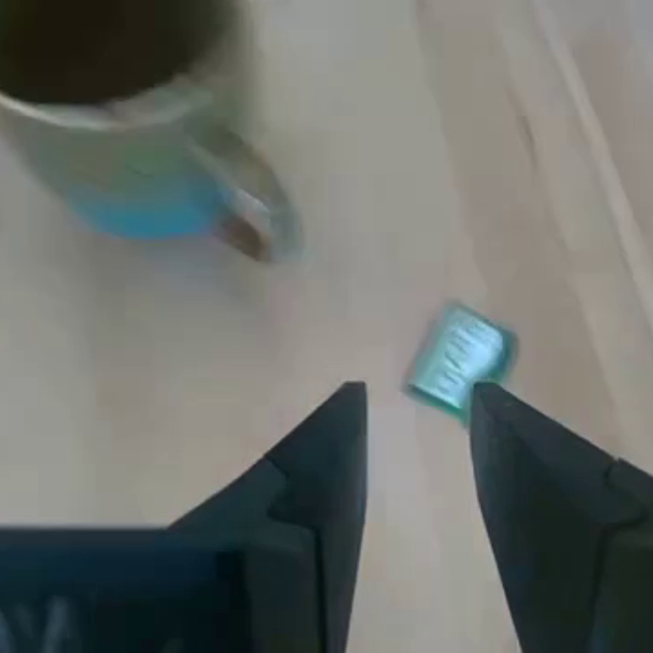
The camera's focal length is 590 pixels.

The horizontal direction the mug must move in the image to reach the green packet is right.
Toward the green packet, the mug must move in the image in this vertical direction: down.
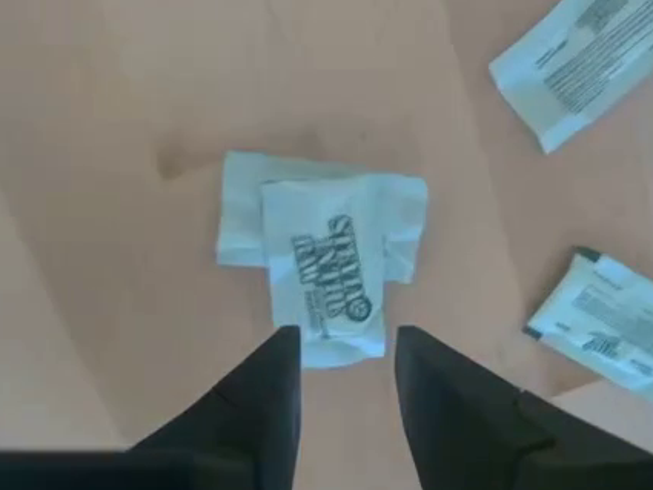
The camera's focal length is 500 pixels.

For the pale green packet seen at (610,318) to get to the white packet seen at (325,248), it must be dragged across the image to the left.
